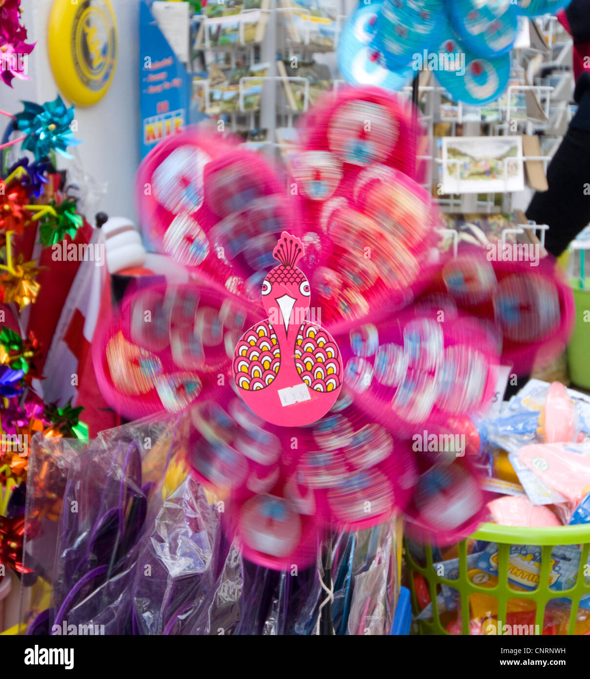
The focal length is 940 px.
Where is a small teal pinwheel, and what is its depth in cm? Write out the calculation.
Pixel: (47, 128)
Edges: (25, 101), (69, 157)
Size in the image = sqrt((69 - 25)^2 + (157 - 101)^2) = 71 px
Physical size: about 8.6 cm
Distance = focal length * physical size / size in the image = 940 * 8.6 / 71 = 113.9 cm
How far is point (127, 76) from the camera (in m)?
2.03
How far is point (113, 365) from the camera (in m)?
0.88
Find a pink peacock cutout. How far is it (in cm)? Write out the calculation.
Pixel: (287, 350)
Edges: (283, 231), (290, 426)
Size in the image = sqrt((290 - 283)^2 + (426 - 231)^2) = 195 px
Physical size: about 17.6 cm
Distance = focal length * physical size / size in the image = 940 * 17.6 / 195 = 84.8 cm
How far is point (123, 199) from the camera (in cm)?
185.1
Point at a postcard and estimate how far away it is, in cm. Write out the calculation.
Pixel: (482, 164)
Edges: (443, 165), (522, 164)
Size in the image = sqrt((522 - 443)^2 + (165 - 164)^2) = 79 px
Physical size: about 12.8 cm
Distance = focal length * physical size / size in the image = 940 * 12.8 / 79 = 152.3 cm
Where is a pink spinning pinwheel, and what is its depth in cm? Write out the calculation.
Pixel: (307, 337)
Edges: (259, 157), (351, 527)
Size in the image = sqrt((351 - 259)^2 + (527 - 157)^2) = 381 px
Physical size: about 34.9 cm
Distance = focal length * physical size / size in the image = 940 * 34.9 / 381 = 86.1 cm
